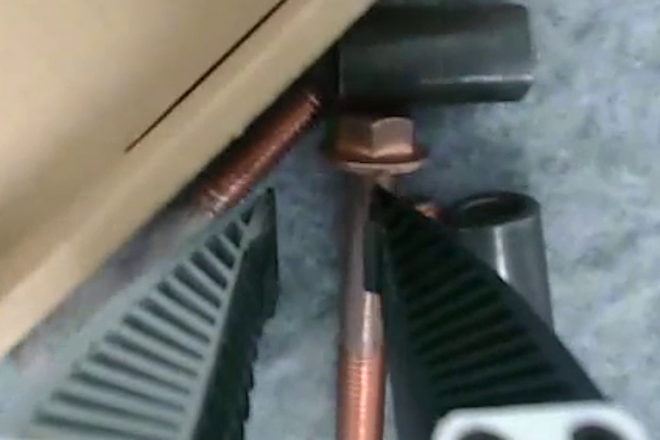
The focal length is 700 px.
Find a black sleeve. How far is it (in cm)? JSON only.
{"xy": [435, 56], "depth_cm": 12.3}
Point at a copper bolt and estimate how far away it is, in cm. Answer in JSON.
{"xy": [357, 338], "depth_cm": 14.0}
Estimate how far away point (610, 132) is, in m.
0.142
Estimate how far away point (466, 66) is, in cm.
12.4
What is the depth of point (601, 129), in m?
0.142
